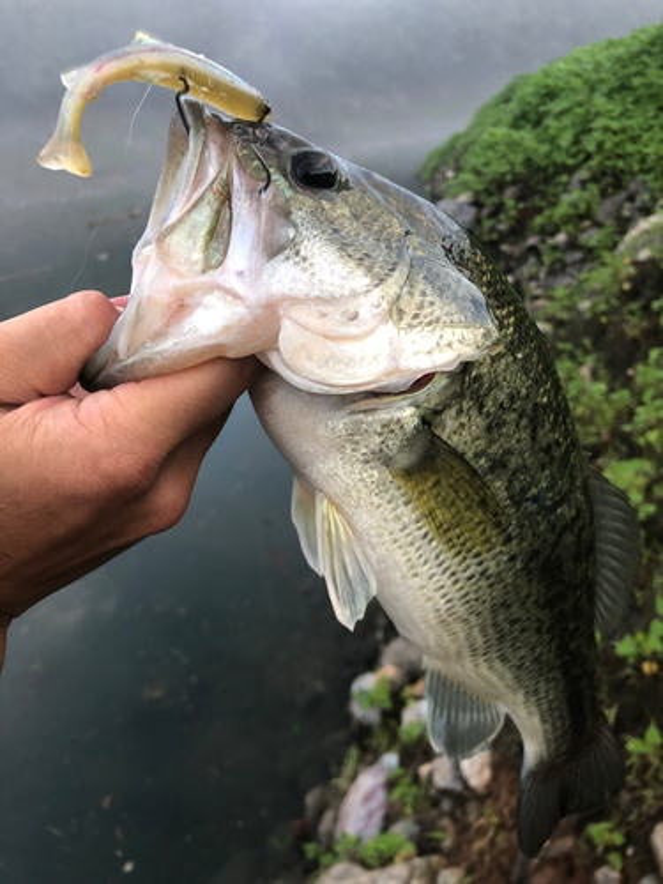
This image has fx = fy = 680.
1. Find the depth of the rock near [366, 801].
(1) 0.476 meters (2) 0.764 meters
(2)
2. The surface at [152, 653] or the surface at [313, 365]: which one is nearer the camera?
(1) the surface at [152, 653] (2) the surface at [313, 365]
(2)
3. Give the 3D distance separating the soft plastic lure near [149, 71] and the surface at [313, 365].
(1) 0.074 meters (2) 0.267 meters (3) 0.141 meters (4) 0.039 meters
(3)
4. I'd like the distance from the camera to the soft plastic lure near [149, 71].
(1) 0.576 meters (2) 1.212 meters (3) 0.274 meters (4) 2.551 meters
(3)
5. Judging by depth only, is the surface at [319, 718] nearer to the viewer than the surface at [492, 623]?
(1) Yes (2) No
(2)
